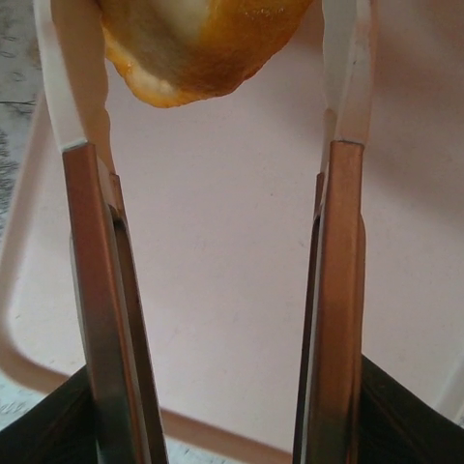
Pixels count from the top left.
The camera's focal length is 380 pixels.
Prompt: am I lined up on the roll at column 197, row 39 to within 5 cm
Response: no

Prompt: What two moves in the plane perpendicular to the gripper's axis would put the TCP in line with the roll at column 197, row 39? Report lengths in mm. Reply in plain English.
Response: The sideways and vertical offset from the gripper's axis to the roll at column 197, row 39 is 8 mm left and 74 mm up.

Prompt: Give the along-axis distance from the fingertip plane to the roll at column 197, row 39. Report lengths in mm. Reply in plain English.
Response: Along the tool axis, the roll at column 197, row 39 sits beyond the tool tip by 49 mm.

